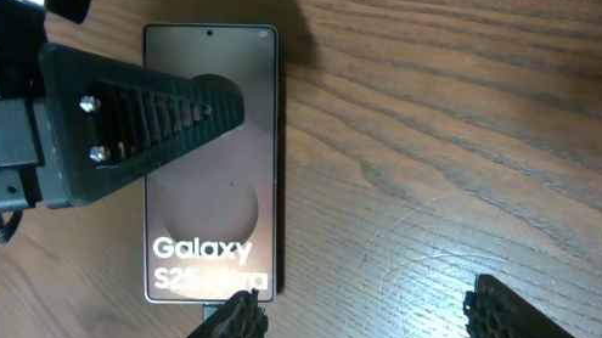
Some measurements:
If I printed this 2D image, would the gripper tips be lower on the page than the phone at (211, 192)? Yes.
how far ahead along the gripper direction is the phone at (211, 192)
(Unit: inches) Estimated 5.4 inches.
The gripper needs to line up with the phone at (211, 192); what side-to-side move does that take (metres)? 0.084 metres to the left to line up with the phone at (211, 192).
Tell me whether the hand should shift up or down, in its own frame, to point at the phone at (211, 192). To aim directly at the phone at (211, 192), the end effector must shift, in its own frame, down.
